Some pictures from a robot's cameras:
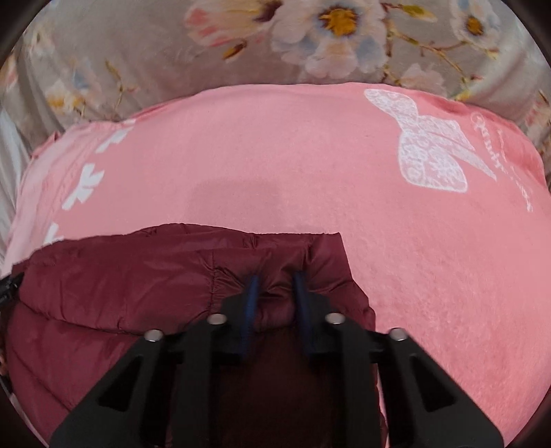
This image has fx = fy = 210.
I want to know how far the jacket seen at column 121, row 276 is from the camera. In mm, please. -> About 148 mm
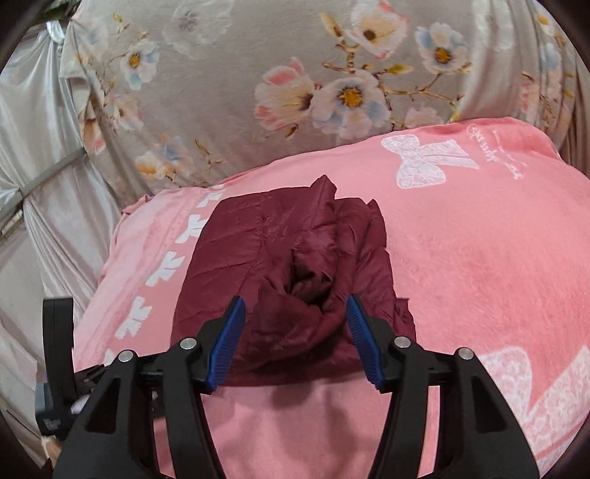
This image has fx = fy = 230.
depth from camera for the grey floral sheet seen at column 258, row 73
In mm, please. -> About 453 mm
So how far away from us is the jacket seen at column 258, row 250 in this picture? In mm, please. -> About 245 mm
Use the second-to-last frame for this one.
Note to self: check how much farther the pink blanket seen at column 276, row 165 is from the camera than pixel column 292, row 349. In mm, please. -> About 119 mm
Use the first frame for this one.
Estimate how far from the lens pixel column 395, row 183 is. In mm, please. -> About 196 mm
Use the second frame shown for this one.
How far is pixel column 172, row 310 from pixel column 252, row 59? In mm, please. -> About 588 mm
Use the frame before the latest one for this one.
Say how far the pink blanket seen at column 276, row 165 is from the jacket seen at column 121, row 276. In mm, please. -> About 192 mm
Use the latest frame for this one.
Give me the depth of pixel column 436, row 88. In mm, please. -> About 427 mm
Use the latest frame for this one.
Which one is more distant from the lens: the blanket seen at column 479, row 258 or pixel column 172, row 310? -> Pixel column 172, row 310
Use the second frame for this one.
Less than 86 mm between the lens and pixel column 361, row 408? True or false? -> False
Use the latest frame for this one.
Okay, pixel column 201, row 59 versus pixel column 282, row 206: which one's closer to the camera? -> Pixel column 282, row 206
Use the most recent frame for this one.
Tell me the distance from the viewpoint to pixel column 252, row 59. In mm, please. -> About 423 mm
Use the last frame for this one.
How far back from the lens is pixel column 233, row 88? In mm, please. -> About 485 mm
